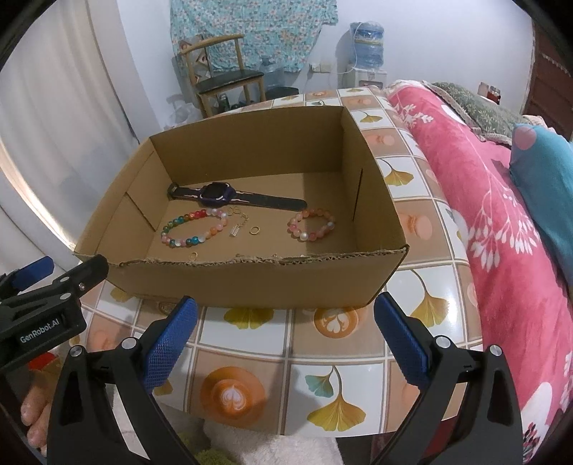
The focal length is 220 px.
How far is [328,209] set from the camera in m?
0.279

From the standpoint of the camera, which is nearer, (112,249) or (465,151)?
(112,249)

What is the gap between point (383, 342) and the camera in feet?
0.590

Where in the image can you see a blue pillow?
(541,171)

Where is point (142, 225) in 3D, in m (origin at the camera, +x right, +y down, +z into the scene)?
(-0.199, -0.016, 0.264)

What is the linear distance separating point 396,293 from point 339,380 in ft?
0.342

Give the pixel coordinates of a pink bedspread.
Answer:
(501,233)

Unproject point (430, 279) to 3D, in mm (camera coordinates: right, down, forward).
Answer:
(160, 47, 199)

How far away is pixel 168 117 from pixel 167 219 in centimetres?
155.2

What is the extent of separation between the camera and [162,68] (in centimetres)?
111.5

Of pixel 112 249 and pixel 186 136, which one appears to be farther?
pixel 186 136

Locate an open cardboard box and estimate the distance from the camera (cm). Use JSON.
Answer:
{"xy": [250, 282], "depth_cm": 15.2}

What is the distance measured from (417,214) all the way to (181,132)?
1.131 feet

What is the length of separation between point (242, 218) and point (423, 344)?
0.257 metres

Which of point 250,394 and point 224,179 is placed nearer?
point 250,394

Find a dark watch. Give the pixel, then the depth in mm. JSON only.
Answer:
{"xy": [218, 193], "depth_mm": 300}

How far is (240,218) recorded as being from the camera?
0.288 m

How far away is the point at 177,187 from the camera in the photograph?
33.5cm

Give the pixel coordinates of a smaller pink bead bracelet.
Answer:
[312,224]

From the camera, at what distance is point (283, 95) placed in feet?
4.150

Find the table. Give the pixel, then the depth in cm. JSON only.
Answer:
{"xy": [322, 375], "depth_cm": 17.0}

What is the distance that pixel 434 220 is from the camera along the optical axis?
0.768ft

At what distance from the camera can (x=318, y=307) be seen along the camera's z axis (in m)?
0.206
